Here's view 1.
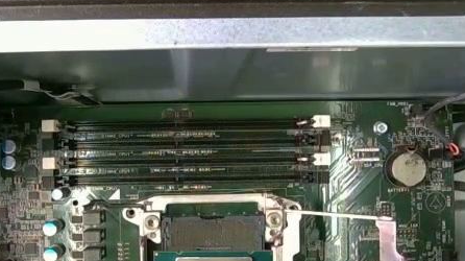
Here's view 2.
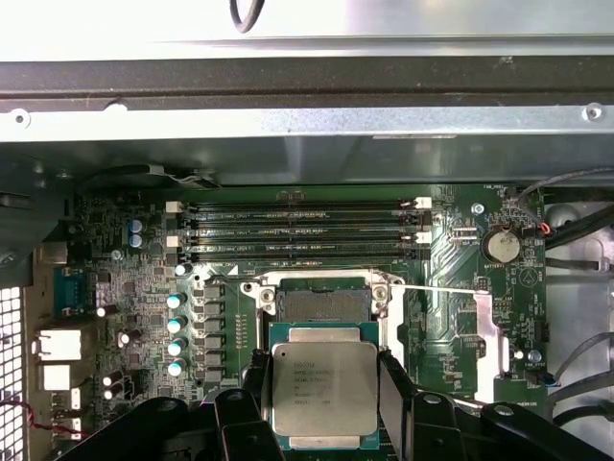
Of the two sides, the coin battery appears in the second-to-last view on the right.
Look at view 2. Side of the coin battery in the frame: right.
